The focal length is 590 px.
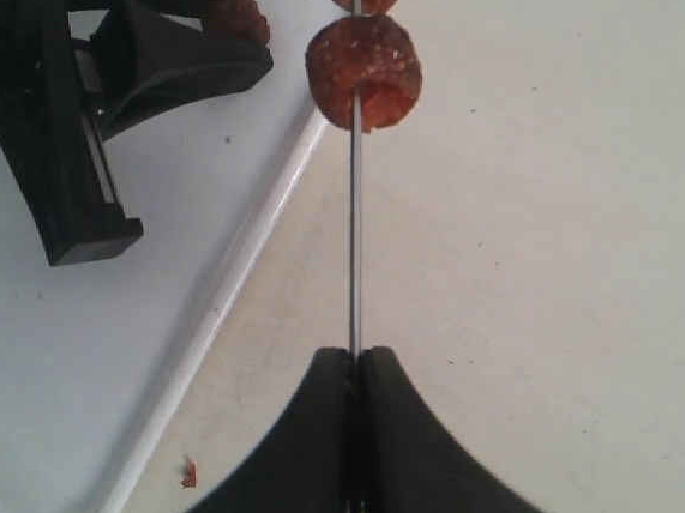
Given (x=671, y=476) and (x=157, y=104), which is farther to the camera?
(x=157, y=104)

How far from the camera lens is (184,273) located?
0.233 metres

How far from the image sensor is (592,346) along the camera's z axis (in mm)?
175

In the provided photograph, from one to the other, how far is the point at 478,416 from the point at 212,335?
3.77 inches

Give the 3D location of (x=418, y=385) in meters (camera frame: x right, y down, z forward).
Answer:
(0.024, 0.041, 0.193)

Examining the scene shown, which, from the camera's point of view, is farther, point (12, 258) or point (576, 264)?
point (12, 258)

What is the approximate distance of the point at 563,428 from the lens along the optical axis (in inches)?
6.89

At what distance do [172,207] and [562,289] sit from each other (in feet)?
0.496

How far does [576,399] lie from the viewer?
0.573ft

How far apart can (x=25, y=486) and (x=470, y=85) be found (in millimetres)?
232

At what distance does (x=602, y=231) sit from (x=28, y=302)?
23.1 centimetres

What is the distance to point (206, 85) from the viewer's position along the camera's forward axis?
8.01 inches

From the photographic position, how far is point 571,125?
18.7 cm

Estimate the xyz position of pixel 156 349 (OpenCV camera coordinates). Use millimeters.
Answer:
(-72, 36, 232)

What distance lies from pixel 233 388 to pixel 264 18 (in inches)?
5.61

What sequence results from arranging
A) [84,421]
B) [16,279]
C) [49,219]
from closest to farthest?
[49,219], [84,421], [16,279]

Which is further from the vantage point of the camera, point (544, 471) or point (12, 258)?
point (12, 258)

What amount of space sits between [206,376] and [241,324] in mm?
24

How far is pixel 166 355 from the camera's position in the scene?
22.9cm

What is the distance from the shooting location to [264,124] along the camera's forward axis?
230 millimetres

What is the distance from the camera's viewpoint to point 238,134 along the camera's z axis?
0.234 metres

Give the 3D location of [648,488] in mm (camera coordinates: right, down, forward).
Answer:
(83, 63, 165)

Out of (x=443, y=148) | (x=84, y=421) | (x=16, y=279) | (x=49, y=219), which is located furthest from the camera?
(x=16, y=279)
